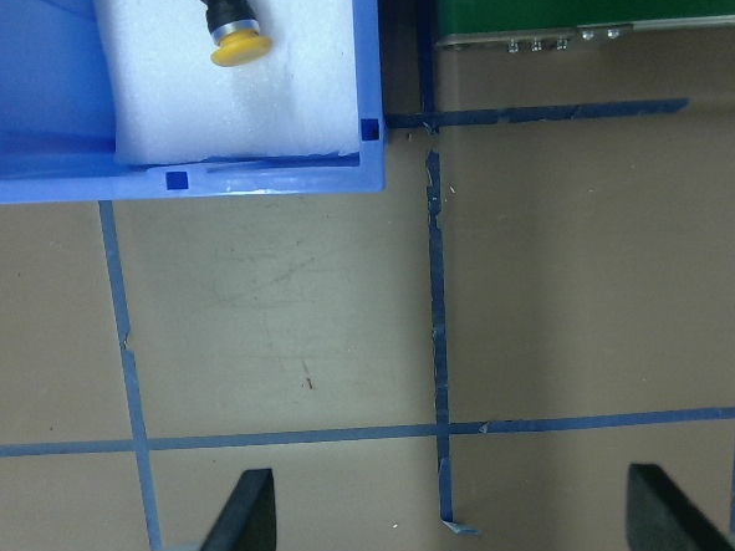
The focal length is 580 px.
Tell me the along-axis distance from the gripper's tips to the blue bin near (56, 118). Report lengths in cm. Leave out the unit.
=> 18.2
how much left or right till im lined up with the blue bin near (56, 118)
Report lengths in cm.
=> left 21.1
